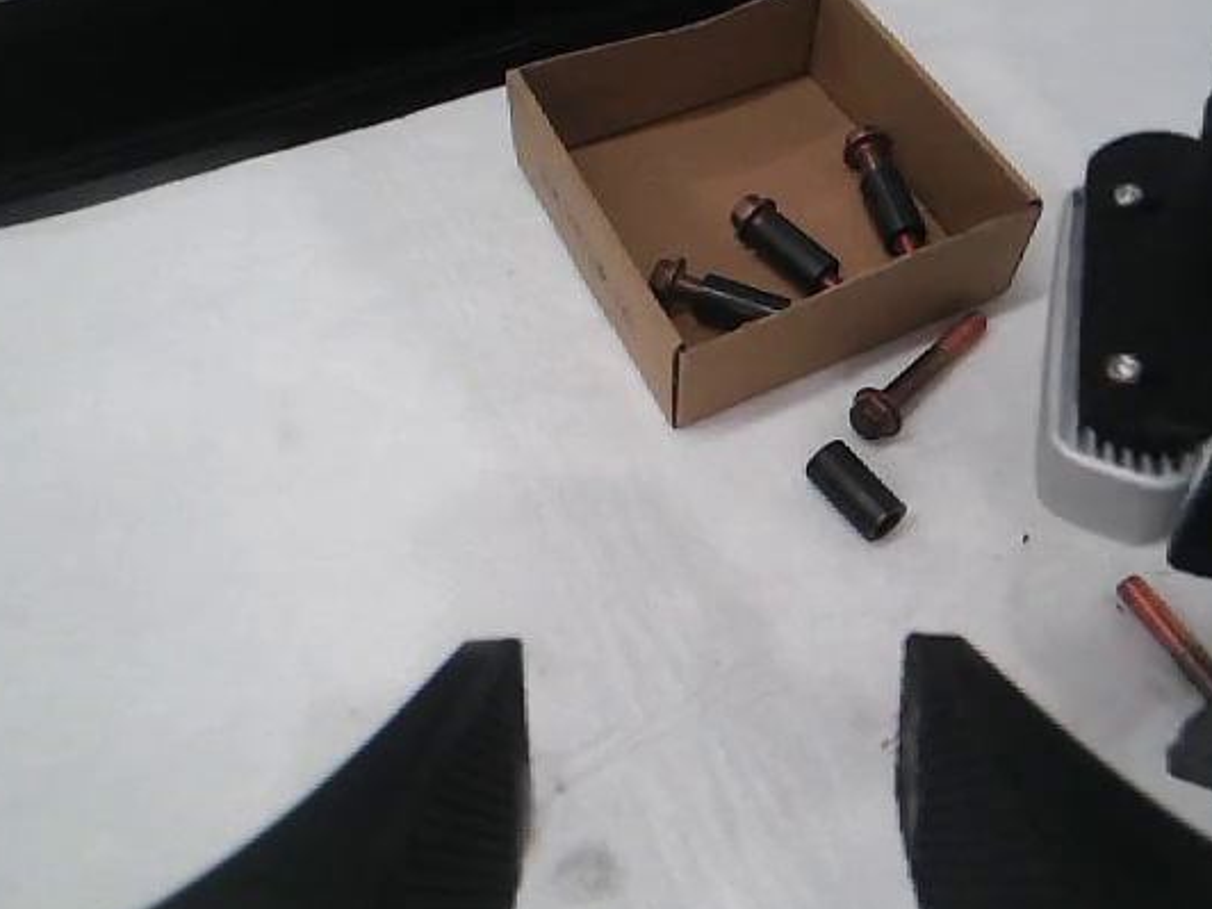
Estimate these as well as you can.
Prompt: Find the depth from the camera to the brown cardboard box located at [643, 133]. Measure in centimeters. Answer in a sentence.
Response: Relative to the camera, the brown cardboard box located at [643, 133] sits at a depth of 48.7 centimeters.

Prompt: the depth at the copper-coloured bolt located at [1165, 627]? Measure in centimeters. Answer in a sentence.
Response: The distance from the camera to the copper-coloured bolt located at [1165, 627] is 36.2 centimeters.

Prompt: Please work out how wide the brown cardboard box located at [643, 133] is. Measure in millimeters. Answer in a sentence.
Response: The breadth of the brown cardboard box located at [643, 133] is about 156 millimeters.

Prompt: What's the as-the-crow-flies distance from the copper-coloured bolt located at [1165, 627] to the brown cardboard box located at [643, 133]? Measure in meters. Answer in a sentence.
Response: The real-world distance between the copper-coloured bolt located at [1165, 627] and the brown cardboard box located at [643, 133] is approximately 0.286 meters.

